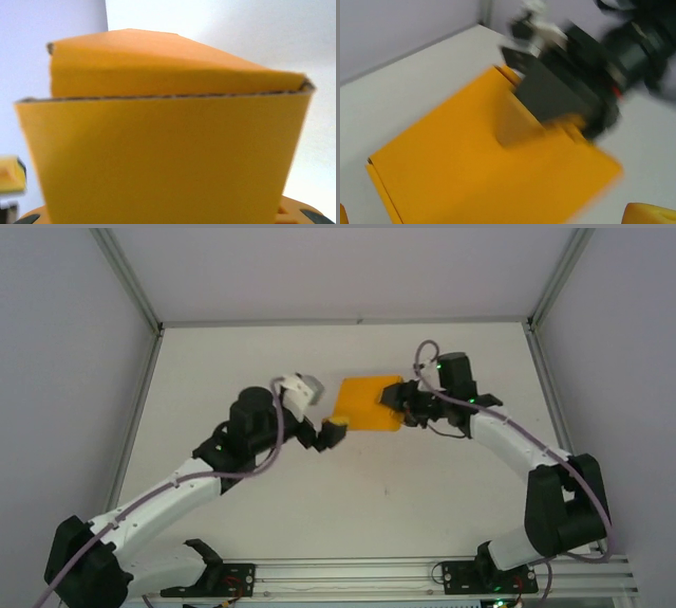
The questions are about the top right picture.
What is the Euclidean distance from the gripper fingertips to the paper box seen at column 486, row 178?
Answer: 10.1 cm
